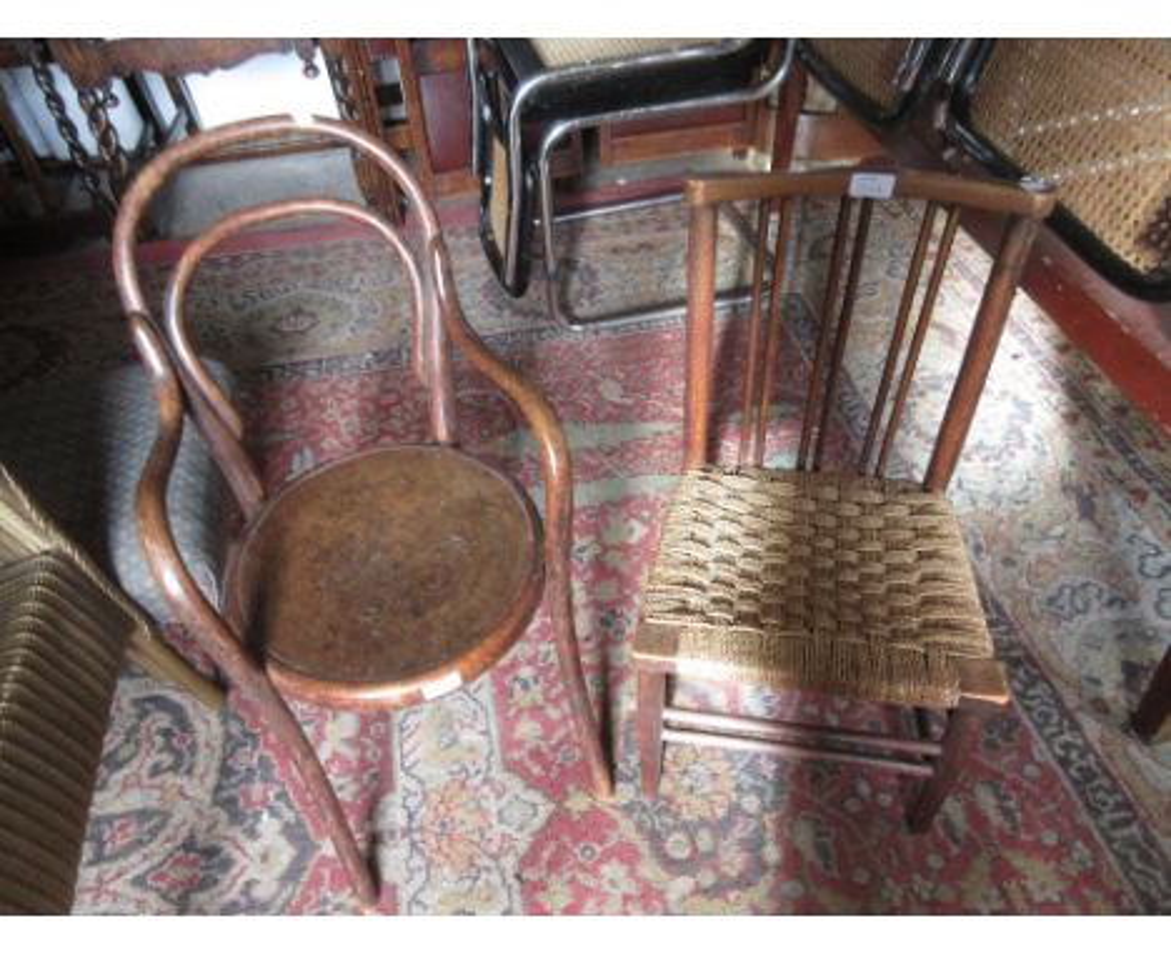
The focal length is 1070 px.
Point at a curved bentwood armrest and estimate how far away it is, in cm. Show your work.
Position in the image: (158, 499)
Edge pixels: (138, 311), (221, 669)
Span in the image = √((221 - 138)² + (669 - 311)²) = 367 px
Physical span ≈ 43.0 cm
Depth = focal length · physical span / span in the image = 1070 · 43.0 / 367 = 125.4 cm
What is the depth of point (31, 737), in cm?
146.5
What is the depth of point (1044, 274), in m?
1.888
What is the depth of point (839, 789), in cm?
188.9
